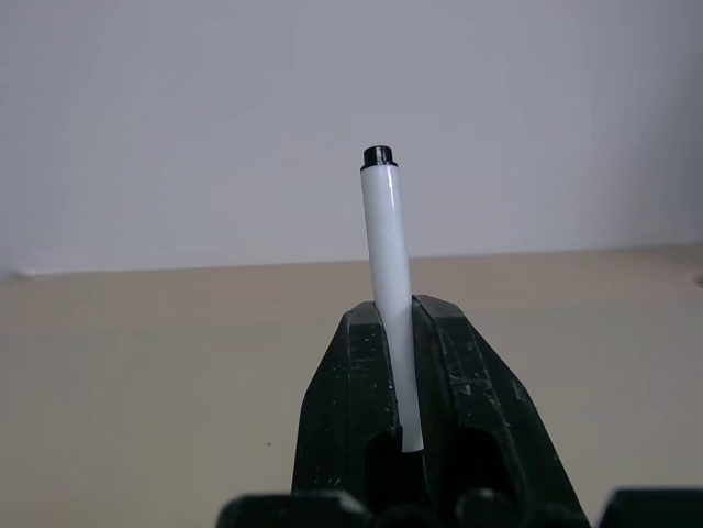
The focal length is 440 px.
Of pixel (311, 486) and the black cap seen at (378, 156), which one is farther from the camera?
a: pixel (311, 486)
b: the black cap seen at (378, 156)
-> b
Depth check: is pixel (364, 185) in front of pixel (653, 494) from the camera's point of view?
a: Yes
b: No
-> b
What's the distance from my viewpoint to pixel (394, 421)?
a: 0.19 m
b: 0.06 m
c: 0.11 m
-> b
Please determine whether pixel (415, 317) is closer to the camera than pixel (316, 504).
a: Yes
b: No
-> b
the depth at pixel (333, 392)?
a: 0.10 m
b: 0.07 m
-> b
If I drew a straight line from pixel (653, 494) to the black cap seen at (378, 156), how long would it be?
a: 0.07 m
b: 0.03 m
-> a
